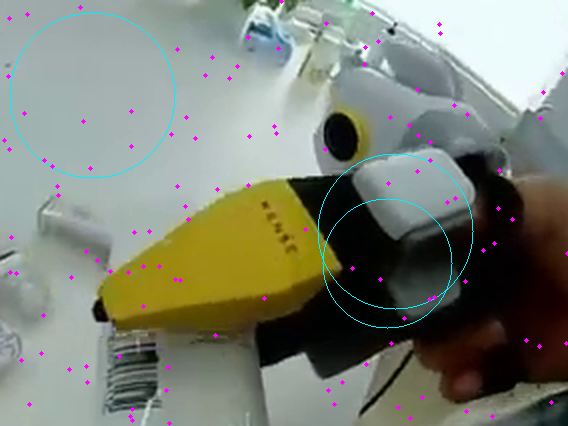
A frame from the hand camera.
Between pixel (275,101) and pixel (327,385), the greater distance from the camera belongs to pixel (275,101).
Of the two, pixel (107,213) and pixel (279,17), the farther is pixel (279,17).
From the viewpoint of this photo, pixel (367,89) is 17.9 centimetres away.
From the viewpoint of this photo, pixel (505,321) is 14.9 centimetres away.
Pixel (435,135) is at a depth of 15.5 centimetres.
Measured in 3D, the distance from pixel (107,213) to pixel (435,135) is 28.7 centimetres.
